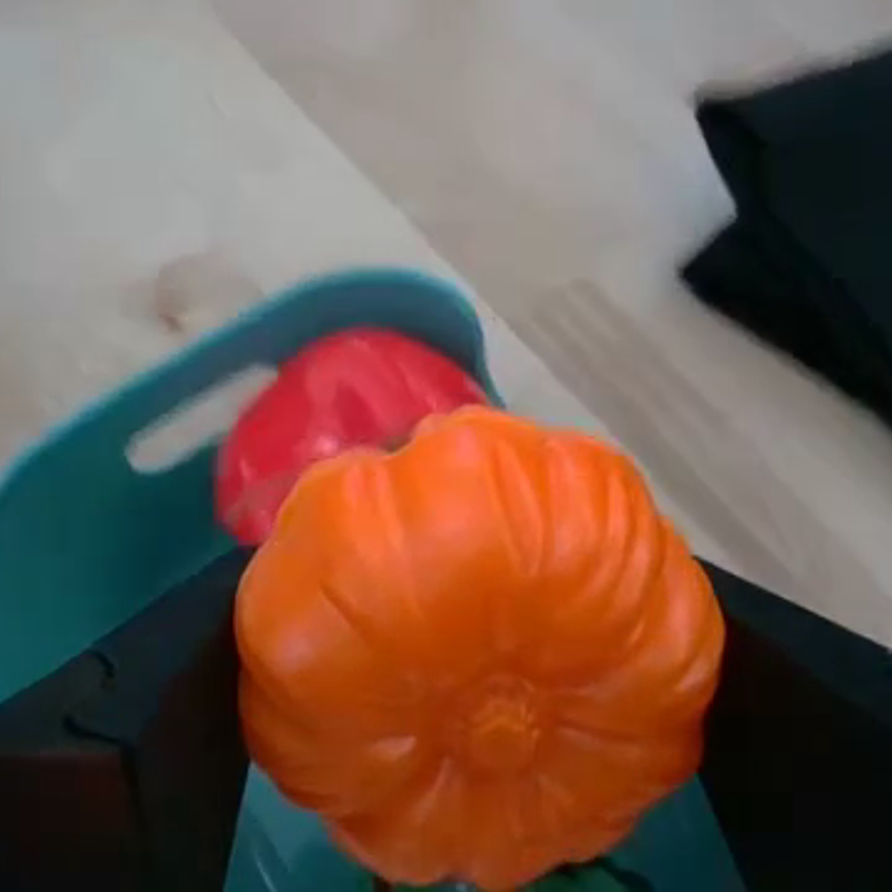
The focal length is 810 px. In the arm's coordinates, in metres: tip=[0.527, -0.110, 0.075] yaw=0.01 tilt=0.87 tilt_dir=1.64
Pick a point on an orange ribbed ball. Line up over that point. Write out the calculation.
Orange ribbed ball: pixel (476, 638)
Where the gripper would land: (477, 592)
Gap right in the image ≈ 0.000 m
Gap up in the image ≈ -0.017 m
Image right, in the arm's axes = (cos(yaw), sin(yaw)) = (cos(0.01), sin(0.01)) = (1.000, 0.010)
Image up, in the arm's axes = (-sin(yaw), cos(yaw)) = (-0.010, 1.000)
Move = gap right × image right + gap up × image up = 0.000 × (1.000, 0.010) + (-0.017) × (-0.010, 1.000) = (0.000, -0.017) m
Target = tip + move = (0.527, -0.110) + (0.000, -0.017) = (0.527, -0.127) m
Length of the move = √(0.000² + (-0.017)²) = 0.017 m
Lined up before the move (within 0.02 m)? 0.017 < 0.02, so yes
